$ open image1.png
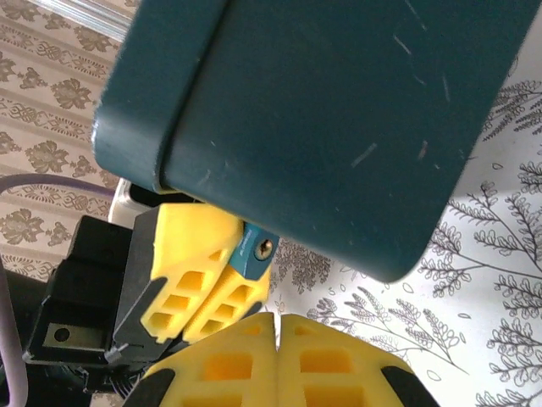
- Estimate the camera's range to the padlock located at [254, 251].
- 4.9 in
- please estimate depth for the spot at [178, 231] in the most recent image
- 5.1 in
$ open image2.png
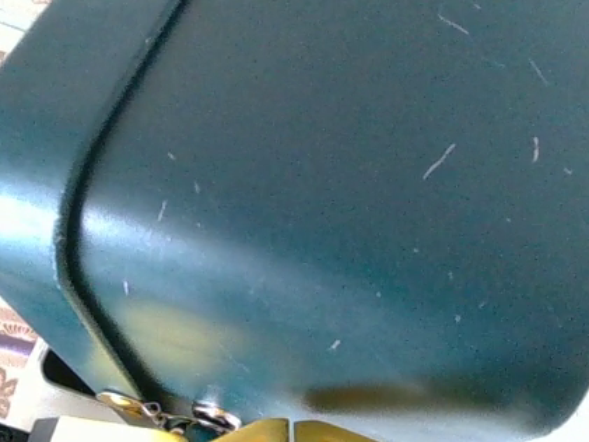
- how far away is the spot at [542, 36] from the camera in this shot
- 3.0 in
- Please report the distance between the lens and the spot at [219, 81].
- 2.6 in
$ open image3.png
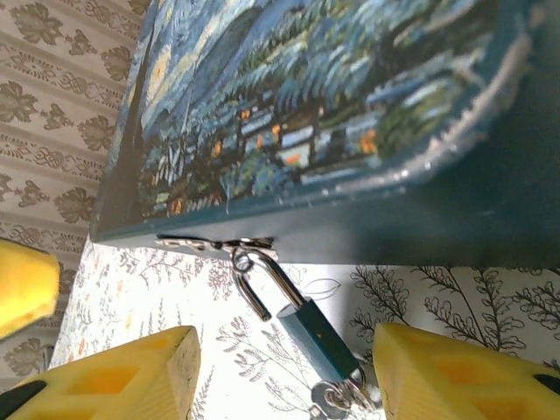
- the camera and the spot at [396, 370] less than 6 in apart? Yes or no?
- Yes
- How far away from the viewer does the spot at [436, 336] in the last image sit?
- 3.1 in
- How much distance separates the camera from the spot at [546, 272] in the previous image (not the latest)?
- 2.5 in
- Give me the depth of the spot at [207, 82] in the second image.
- 2.6 in
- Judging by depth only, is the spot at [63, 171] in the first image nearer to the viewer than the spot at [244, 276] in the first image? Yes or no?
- No
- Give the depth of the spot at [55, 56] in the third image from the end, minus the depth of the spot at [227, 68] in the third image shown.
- 23.7 in
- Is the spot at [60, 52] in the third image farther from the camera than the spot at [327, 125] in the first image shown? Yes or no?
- Yes
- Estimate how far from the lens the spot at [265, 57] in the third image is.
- 2.4 in
